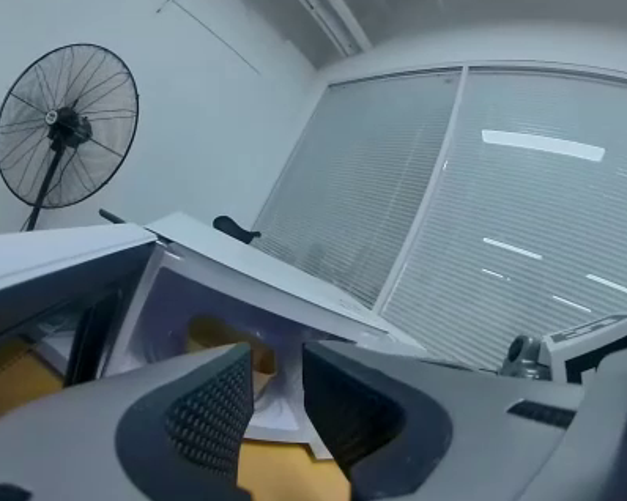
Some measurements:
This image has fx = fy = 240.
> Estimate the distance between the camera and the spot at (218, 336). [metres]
0.385 m.
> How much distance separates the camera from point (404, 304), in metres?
0.952 m.
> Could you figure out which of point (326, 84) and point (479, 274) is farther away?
Point (326, 84).
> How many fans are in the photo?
There is one fan.
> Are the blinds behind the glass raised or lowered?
Lowered
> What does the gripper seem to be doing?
It seems to be reaching, with its jaws apart, toward a yellowish item in a white, open-fronted object.
